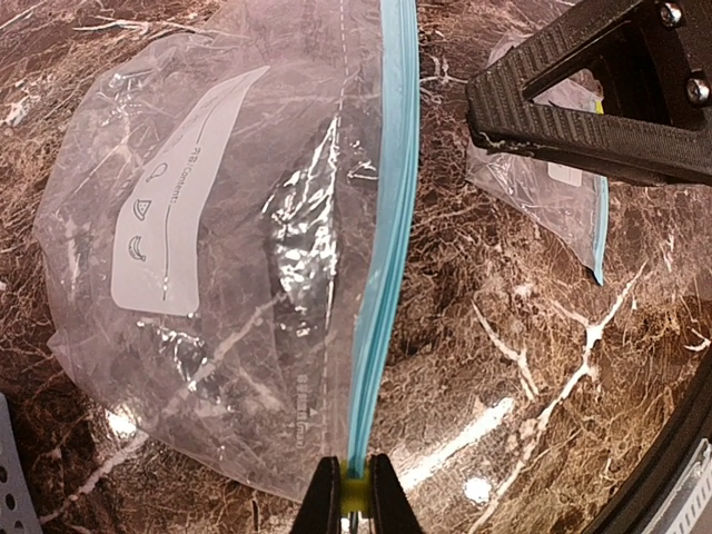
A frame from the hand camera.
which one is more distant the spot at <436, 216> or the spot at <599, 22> the spot at <436, 216>
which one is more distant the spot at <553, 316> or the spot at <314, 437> the spot at <553, 316>
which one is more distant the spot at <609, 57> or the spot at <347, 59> the spot at <347, 59>
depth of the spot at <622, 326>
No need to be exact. 23 cm
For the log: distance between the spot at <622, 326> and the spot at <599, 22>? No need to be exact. 24 cm
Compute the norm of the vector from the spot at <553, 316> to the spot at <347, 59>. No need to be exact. 23 cm
